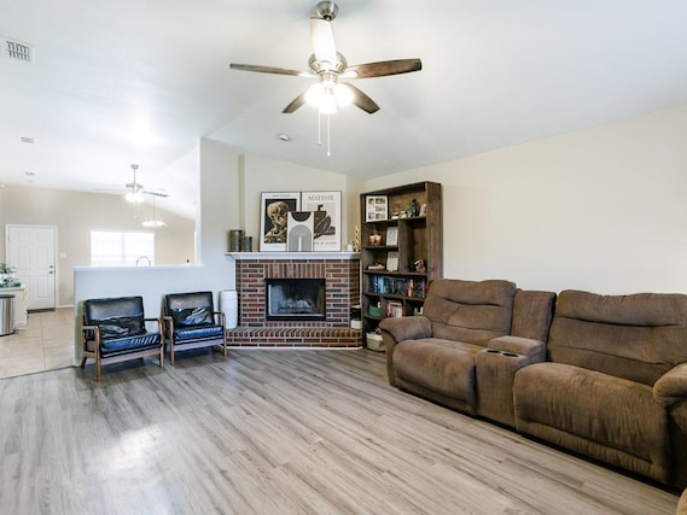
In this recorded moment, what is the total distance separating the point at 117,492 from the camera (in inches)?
79.1

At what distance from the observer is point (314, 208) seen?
541 centimetres

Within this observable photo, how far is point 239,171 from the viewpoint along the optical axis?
5527 millimetres

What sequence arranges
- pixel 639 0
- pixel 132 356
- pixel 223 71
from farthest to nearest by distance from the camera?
pixel 132 356, pixel 223 71, pixel 639 0

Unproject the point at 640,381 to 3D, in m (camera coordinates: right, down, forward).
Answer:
(2.05, 0.86, 2.39)

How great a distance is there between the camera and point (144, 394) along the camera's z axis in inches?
134

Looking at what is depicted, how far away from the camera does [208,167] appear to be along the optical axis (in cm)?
518

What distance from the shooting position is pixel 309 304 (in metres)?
5.48

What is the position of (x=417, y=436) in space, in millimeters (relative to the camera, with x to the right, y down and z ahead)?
(535, 1293, 2558)

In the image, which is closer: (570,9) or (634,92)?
(570,9)

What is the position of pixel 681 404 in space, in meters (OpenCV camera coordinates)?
(1.82, 0.79, 1.85)

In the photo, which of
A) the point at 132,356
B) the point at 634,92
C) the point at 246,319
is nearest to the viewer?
the point at 634,92

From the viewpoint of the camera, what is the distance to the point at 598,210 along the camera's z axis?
3057mm

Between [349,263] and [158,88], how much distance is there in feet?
10.2

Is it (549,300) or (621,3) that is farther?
(549,300)

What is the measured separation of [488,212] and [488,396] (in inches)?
80.7

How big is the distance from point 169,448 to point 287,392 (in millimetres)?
1144

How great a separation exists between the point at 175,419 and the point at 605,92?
4.22 meters

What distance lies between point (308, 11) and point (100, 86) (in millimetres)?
2239

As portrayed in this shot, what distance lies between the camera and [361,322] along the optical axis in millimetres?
5083

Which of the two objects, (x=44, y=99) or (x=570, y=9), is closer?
(x=570, y=9)

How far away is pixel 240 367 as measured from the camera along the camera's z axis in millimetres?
4194

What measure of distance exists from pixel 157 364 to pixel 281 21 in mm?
3888
